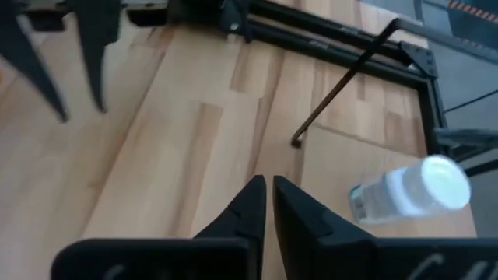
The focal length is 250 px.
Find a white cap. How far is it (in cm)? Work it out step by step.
Location: (436, 183)
Endpoints: (435, 156), (438, 210)
Size in pixels = sqrt((438 - 435)^2 + (210 - 156)^2) = 54 px
Physical size: about 3.9 cm
Depth = focal length * physical size / size in pixels = 250 * 3.9 / 54 = 18.1 cm
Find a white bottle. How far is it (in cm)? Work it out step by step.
Location: (422, 190)
Endpoints: (405, 167), (414, 216)
Size in pixels = sqrt((414 - 405)^2 + (216 - 167)^2) = 50 px
Physical size: about 3.6 cm
Depth = focal length * physical size / size in pixels = 250 * 3.6 / 50 = 18.0 cm
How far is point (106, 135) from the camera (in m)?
0.271
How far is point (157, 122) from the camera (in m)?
0.289
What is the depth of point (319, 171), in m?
0.253
